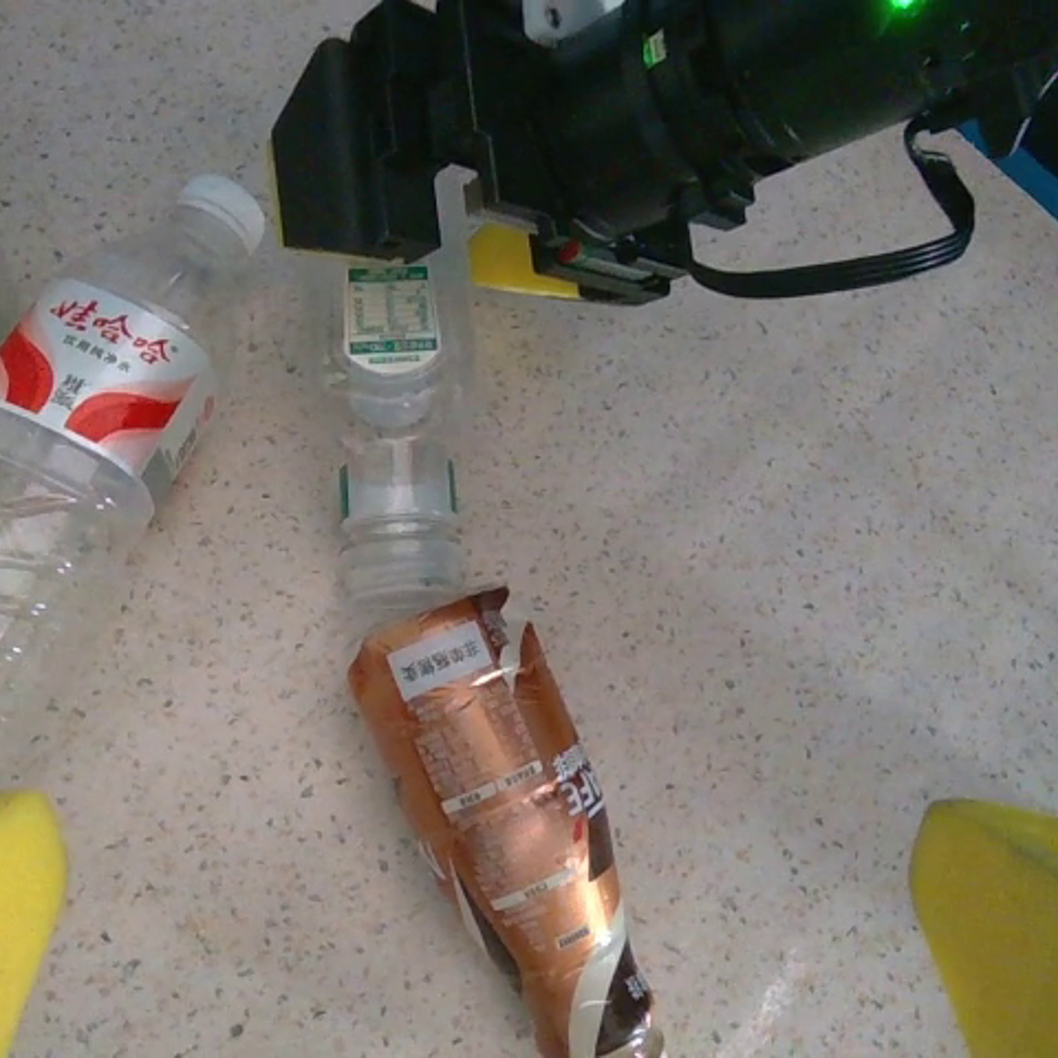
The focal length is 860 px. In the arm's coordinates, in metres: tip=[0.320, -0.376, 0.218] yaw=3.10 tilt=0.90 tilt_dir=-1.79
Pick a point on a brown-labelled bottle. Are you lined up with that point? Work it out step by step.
Brown-labelled bottle: at (505, 862)
Where the gripper would land, going straight down: (345, 878)
Offset right in the picture ~ 0.040 m
Offset up in the picture ~ 0.004 m
Picture right, in the arm's axes = (cos(yaw), sin(yaw)) = (cos(3.10), sin(3.10)) = (-0.999, 0.042)
Picture up, in the arm's axes = (-sin(yaw), cos(yaw)) = (-0.042, -0.999)
Move = offset right * picture right + offset up * picture up = 0.040 * (-0.999, 0.042) + 0.004 * (-0.042, -0.999) = (-0.040, -0.002) m
Goal = tip + move = (0.320, -0.376) + (-0.040, -0.002) = (0.280, -0.378) m
Length of the move = sqrt((-0.040)**2 + (-0.002)**2) = 0.040 m
Lined up (within 0.02 m)? 0.040 >= 0.02, so no
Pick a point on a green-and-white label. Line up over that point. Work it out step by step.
Green-and-white label: at (393, 320)
Where the gripper would land, going straight down: (345, 878)
Offset right in the picture ~ -0.001 m
Offset up in the picture ~ 0.170 m
Picture right, in the arm's axes = (cos(yaw), sin(yaw)) = (cos(3.10), sin(3.10)) = (-0.999, 0.042)
Picture up, in the arm's axes = (-sin(yaw), cos(yaw)) = (-0.042, -0.999)
Move = offset right * picture right + offset up * picture up = -0.001 * (-0.999, 0.042) + 0.170 * (-0.042, -0.999) = (-0.006, -0.170) m
Goal = tip + move = (0.320, -0.376) + (-0.006, -0.170) = (0.314, -0.546) m
Length of the move = sqrt((-0.006)**2 + (-0.170)**2) = 0.170 m
Lined up to begin with (within 0.02 m)? 0.170 >= 0.02, so no
